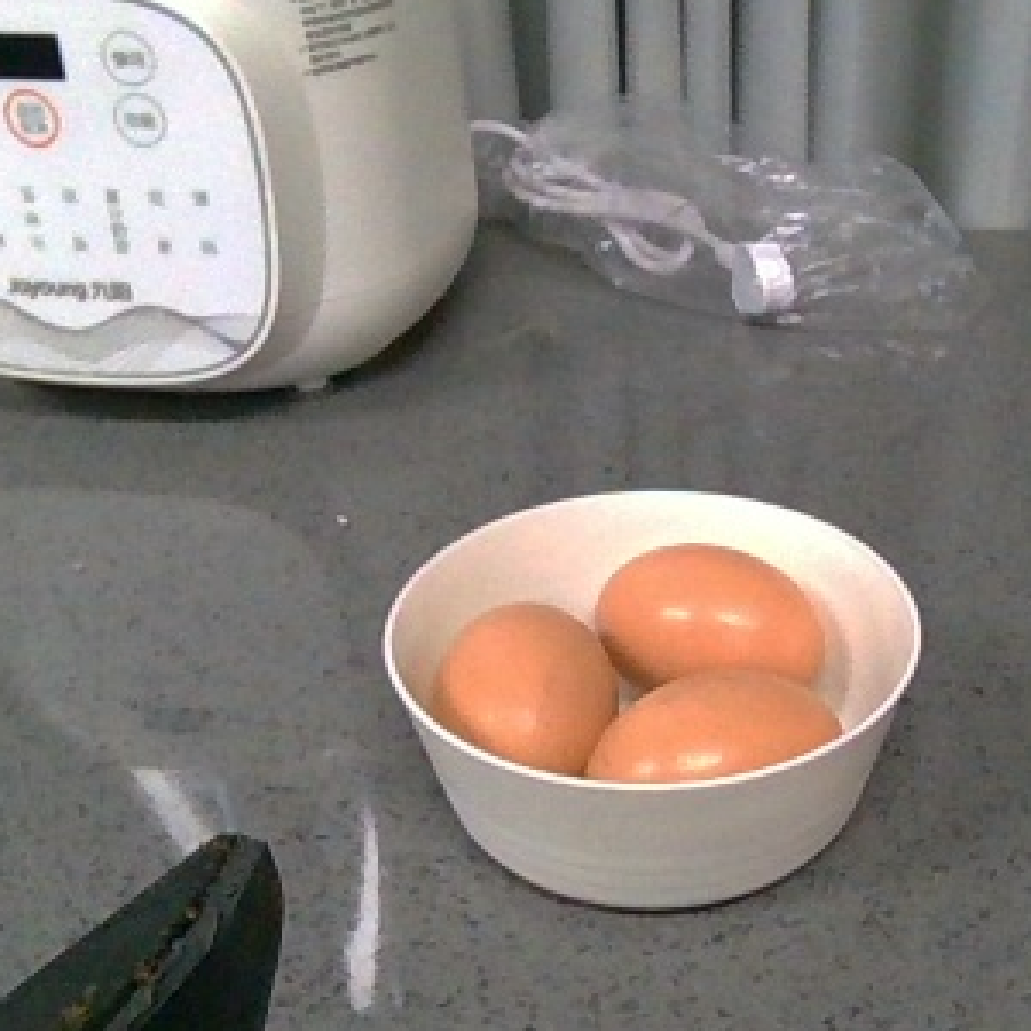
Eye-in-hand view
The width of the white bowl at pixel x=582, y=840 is 10.6 centimeters.
